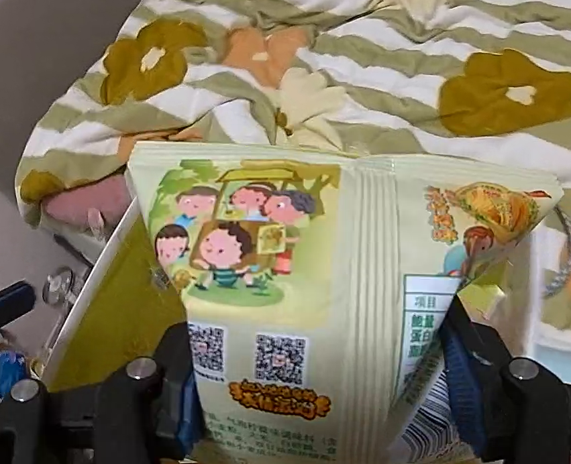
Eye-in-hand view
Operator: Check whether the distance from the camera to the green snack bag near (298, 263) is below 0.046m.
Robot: nope
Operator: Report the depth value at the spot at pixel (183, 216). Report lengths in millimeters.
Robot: 94mm.
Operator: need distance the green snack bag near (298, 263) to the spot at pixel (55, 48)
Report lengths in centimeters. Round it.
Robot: About 114cm.
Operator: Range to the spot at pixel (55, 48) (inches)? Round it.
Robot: Roughly 35in.
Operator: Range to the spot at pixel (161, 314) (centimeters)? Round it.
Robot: I'd estimate 30cm.
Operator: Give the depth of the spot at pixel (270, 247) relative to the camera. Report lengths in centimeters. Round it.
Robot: About 9cm from the camera.
